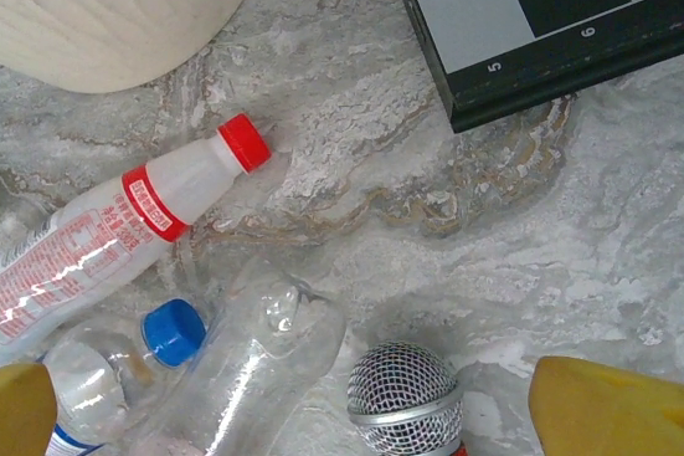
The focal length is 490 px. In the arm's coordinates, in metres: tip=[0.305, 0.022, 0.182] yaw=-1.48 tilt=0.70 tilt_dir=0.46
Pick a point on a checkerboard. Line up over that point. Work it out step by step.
Checkerboard: at (536, 0)
Going straight down, the gripper lands at: (386, 329)
Gap right in the image ≈ 0.078 m
Gap up in the image ≈ 0.143 m
Image right, in the arm's axes = (cos(yaw), sin(yaw)) = (cos(-1.48), sin(-1.48)) = (0.091, -0.996)
Image up, in the arm's axes = (-sin(yaw), cos(yaw)) = (0.996, 0.091)
Move = gap right × image right + gap up × image up = 0.078 × (0.091, -0.996) + 0.143 × (0.996, 0.091) = (0.150, -0.065) m
New position = tip + move = (0.305, 0.022) + (0.150, -0.065) = (0.455, -0.043) m
Length of the move = √(0.150² + (-0.065)²) = 0.163 m
Already lined up (within 0.02 m)? 0.163 ≥ 0.02, so no
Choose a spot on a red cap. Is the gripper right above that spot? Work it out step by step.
Red cap: at (246, 143)
Going straight down, the gripper lands at: (386, 329)
Gap right in the image ≈ -0.065 m
Gap up in the image ≈ 0.096 m
Image right, in the arm's axes = (cos(yaw), sin(yaw)) = (cos(-1.48), sin(-1.48)) = (0.091, -0.996)
Image up, in the arm's axes = (-sin(yaw), cos(yaw)) = (0.996, 0.091)
Move = gap right × image right + gap up × image up = -0.065 × (0.091, -0.996) + 0.096 × (0.996, 0.091) = (0.090, 0.073) m
New position = tip + move = (0.305, 0.022) + (0.090, 0.073) = (0.395, 0.095) m
Length of the move = √(0.090² + 0.073²) = 0.116 m
Lined up (within 0.02 m)? 0.116 ≥ 0.02, so no
